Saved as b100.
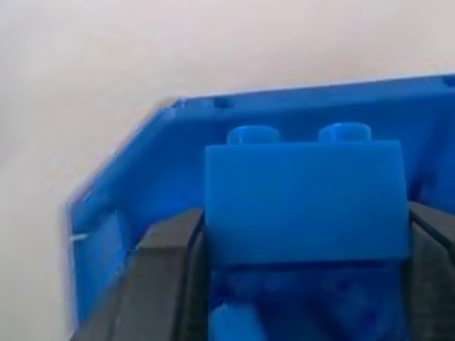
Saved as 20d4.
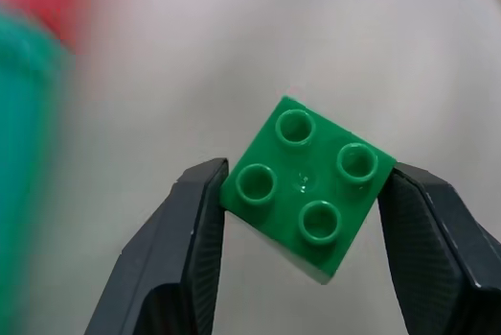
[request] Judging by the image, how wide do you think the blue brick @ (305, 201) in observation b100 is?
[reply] About 20 millimeters.
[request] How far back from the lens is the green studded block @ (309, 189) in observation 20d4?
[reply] 87 millimeters, roughly.
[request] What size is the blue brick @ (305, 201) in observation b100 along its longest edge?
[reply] I make the blue brick @ (305, 201) in observation b100 about 32 millimeters.
